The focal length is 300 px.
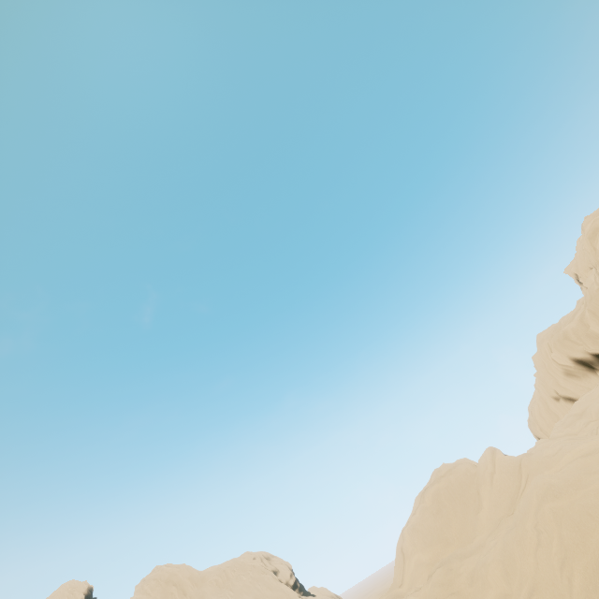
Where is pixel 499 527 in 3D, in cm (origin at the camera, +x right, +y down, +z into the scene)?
(975, 1112, 1462)

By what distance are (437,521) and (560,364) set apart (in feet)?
59.6

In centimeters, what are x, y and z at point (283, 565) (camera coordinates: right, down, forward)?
(-359, 5829, 6556)

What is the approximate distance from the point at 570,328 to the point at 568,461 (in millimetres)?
16374

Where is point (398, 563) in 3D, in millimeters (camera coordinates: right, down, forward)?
(6125, 16401, 18578)

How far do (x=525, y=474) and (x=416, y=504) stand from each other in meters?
7.45

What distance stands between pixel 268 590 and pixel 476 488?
62108 mm

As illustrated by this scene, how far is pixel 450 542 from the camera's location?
661 inches

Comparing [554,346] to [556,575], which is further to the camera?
[554,346]

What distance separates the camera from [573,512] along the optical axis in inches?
429

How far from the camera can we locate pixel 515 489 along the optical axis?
1513cm

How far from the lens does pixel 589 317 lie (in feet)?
78.3

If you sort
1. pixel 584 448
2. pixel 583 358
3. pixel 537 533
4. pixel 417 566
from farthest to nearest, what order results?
1. pixel 583 358
2. pixel 417 566
3. pixel 584 448
4. pixel 537 533

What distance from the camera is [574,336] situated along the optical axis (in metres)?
24.6

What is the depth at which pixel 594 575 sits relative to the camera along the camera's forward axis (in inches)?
381

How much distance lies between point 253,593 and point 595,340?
6981 centimetres

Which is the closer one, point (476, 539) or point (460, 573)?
point (460, 573)

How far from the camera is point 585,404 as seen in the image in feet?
69.6

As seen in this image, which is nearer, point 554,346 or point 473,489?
point 473,489

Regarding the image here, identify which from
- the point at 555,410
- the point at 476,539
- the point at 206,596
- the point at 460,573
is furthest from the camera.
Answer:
the point at 206,596

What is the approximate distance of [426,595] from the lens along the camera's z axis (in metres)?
15.1

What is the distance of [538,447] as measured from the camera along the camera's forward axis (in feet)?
63.2

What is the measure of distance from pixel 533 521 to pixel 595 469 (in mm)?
3216
